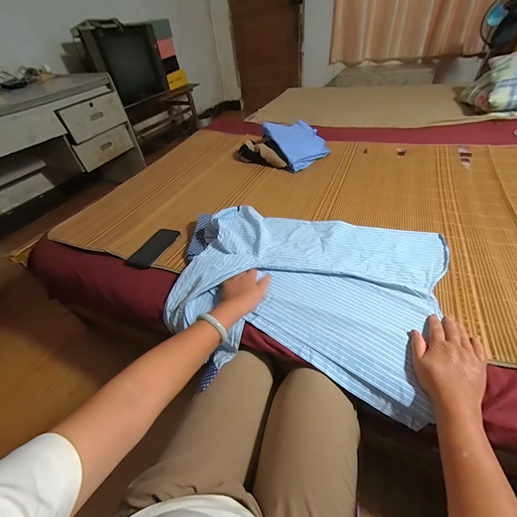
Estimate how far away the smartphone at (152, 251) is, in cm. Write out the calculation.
Edge pixels: (133, 267), (173, 230)
Actual size across the view: about 16.5 cm
Size in pixels = sqrt((173 - 133)^2 + (267 - 230)^2) = 54 px
Focal length: about 250 px
Distance = focal length * actual size / size in pixels = 250 * 16.5 / 54 = 76.4 cm
